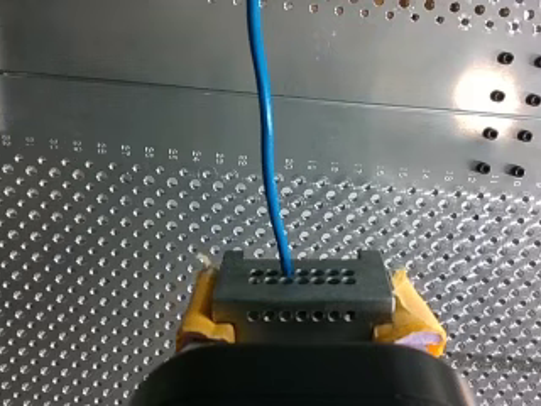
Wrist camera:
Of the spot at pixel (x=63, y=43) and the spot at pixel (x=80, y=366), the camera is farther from the spot at pixel (x=80, y=366).
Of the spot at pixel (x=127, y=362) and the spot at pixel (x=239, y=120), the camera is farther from the spot at pixel (x=127, y=362).
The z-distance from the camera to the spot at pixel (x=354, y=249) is 46.1 centimeters.
